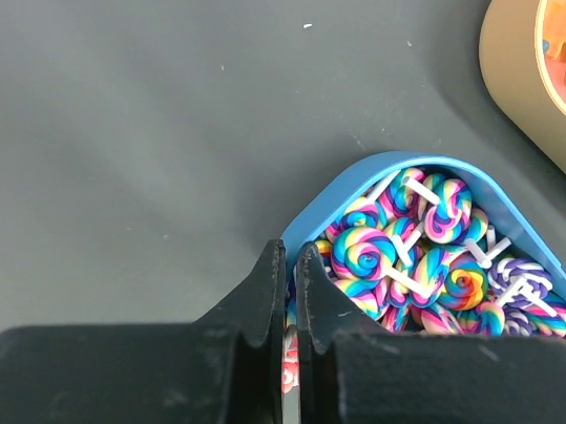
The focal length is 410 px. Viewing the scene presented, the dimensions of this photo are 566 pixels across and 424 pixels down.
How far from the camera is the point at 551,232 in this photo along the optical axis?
20.4cm

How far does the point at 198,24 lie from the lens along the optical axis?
0.160 metres

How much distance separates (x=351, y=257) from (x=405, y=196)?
0.113 feet

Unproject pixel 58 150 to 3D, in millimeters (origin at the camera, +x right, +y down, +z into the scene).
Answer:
(-90, -25, 164)

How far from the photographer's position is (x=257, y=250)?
185 millimetres

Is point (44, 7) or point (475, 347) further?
point (44, 7)

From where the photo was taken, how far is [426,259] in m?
0.167

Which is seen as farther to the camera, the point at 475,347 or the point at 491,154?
the point at 491,154

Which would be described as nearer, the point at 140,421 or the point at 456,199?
the point at 140,421

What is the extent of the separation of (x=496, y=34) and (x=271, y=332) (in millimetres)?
157

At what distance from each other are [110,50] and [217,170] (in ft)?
0.204

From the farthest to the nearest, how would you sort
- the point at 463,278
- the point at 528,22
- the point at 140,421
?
the point at 463,278, the point at 528,22, the point at 140,421

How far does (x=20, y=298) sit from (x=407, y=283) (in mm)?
163

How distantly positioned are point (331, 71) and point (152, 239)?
0.104m

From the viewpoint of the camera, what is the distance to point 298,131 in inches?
6.89

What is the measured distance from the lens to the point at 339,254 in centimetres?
15.7

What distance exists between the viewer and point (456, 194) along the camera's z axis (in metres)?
0.165

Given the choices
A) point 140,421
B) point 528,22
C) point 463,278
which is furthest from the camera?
point 463,278

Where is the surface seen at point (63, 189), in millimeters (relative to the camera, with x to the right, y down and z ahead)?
(-90, -9, 168)

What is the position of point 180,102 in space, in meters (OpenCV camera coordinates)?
(-0.042, -0.045, 0.166)

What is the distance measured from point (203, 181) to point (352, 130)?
0.068m

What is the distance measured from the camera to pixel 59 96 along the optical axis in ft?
0.522

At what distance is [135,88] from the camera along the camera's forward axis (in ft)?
0.532
